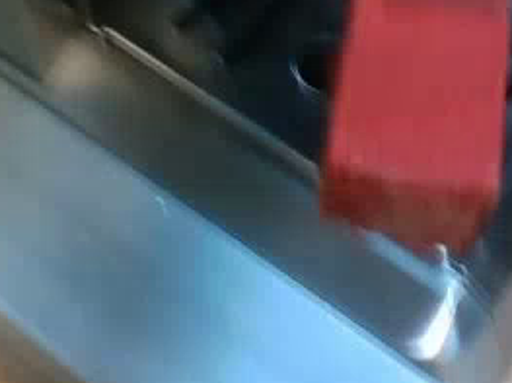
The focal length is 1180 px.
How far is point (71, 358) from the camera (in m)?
0.272
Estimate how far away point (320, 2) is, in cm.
32.2
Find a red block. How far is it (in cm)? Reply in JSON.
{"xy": [417, 125], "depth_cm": 14.4}
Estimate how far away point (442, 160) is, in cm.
14.2
